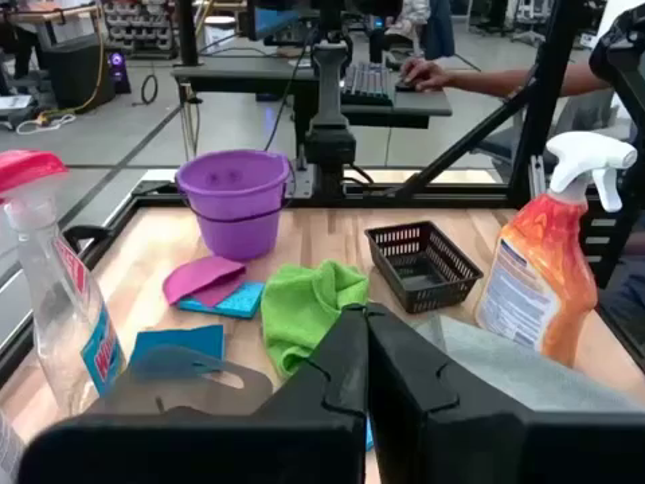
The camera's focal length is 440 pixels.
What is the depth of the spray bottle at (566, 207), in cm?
47.2
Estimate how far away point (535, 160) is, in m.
0.776
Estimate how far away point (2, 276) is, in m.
2.040
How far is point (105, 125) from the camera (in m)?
3.713
